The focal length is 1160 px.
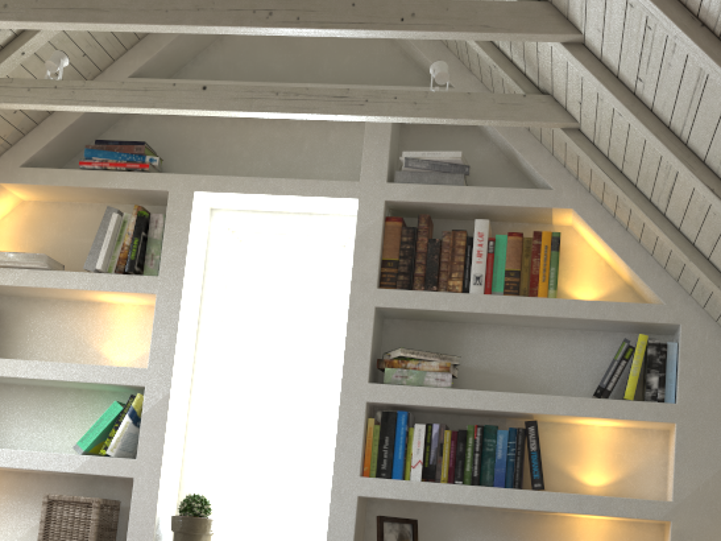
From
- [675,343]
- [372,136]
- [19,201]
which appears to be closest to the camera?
[675,343]

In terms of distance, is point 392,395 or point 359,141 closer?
point 392,395

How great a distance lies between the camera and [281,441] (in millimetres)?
4326

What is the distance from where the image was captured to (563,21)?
294 cm

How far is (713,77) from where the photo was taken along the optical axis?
7.64 ft

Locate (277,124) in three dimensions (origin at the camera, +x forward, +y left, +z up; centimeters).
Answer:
(446, 31, 55)

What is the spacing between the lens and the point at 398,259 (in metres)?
4.08

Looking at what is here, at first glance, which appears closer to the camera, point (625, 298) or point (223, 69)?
point (625, 298)

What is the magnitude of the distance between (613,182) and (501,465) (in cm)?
102

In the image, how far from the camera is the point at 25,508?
426cm

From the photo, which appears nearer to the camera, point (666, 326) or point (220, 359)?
point (666, 326)

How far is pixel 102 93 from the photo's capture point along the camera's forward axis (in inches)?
149

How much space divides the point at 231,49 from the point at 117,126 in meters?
0.53

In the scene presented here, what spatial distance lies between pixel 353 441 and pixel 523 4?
1627 mm

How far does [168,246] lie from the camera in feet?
13.8

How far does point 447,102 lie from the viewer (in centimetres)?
358

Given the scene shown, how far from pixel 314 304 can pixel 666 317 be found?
1.34 meters

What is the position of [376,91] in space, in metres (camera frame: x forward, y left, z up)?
(3.63, -0.05, 0.55)

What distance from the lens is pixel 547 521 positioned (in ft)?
12.9

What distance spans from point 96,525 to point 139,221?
109cm

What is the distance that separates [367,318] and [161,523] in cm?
101

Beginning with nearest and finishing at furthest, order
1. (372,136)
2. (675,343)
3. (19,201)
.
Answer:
(675,343) → (372,136) → (19,201)

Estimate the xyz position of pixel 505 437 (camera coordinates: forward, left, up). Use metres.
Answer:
(3.86, -0.49, -0.56)
